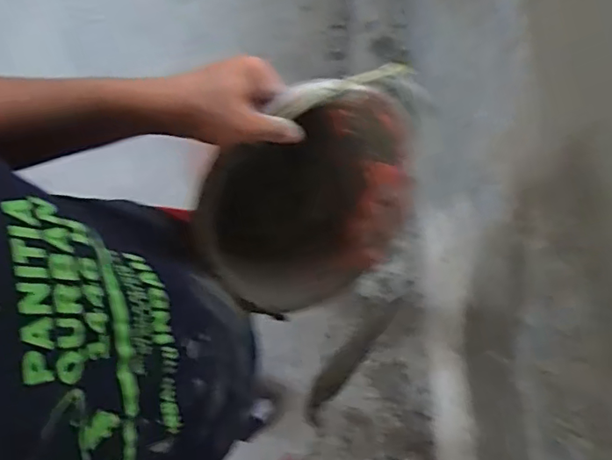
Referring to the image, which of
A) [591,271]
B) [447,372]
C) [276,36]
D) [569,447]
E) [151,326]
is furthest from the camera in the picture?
[276,36]

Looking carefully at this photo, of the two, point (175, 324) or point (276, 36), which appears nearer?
point (175, 324)

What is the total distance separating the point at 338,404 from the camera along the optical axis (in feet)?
4.848

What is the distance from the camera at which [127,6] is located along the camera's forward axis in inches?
75.06

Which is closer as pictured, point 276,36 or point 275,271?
point 275,271

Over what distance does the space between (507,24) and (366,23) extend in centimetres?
91.8

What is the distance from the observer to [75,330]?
32.9cm

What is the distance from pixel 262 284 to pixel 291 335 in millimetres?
893

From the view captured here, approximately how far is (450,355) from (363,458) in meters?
0.354

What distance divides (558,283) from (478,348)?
1.289ft

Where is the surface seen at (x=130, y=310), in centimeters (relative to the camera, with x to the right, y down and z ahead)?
(-12.9, 5.9, 39.8)

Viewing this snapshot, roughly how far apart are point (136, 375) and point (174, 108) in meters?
0.229

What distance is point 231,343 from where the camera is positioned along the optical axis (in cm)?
51.9

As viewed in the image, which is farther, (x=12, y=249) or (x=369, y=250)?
(x=369, y=250)

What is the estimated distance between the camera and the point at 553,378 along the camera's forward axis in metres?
0.684

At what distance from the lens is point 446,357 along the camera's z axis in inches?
55.72

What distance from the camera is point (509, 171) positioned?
32.80 inches

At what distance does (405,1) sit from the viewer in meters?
1.609

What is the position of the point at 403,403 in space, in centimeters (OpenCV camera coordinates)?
(25.8, 45.9, 143.1)

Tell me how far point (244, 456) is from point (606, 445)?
3.510 ft

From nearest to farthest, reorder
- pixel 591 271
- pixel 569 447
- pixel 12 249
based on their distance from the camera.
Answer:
pixel 12 249 → pixel 591 271 → pixel 569 447

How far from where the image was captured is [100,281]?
1.207 ft

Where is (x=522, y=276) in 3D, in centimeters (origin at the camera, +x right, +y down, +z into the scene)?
(32.4, 6.9, 80.7)
